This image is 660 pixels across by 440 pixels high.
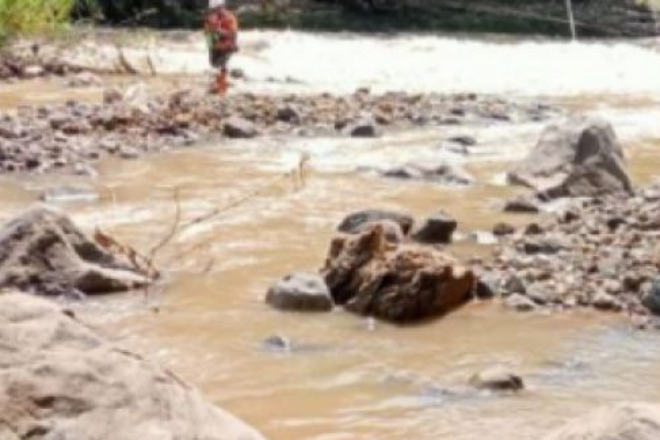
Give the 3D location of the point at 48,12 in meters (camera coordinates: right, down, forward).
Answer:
(-4.40, -3.23, 17.76)

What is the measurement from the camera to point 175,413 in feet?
9.08

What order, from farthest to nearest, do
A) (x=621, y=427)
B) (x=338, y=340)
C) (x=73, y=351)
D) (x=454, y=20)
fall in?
1. (x=454, y=20)
2. (x=338, y=340)
3. (x=621, y=427)
4. (x=73, y=351)

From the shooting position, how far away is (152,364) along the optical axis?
2951 mm

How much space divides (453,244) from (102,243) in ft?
8.13

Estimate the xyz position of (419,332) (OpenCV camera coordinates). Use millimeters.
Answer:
(474, 596, 6250)

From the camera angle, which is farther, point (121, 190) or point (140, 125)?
point (140, 125)

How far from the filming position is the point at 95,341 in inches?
116

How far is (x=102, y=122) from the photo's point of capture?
39.7ft

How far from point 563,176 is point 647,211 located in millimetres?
1160

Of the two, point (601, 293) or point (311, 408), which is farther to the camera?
point (601, 293)

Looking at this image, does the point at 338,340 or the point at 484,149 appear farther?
the point at 484,149

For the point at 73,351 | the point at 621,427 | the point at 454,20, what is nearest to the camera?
the point at 73,351

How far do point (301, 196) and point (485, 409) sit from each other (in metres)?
4.73

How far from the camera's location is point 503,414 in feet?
16.7

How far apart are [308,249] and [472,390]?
9.17 ft

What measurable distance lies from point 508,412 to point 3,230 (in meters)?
3.23

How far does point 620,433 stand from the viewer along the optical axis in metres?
3.94

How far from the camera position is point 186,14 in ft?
80.6

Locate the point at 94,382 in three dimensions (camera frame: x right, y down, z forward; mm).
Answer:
(-559, 384, 2752)

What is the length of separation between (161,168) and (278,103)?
3682mm

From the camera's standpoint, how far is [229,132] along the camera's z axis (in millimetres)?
12357

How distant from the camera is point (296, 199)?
9.57 metres
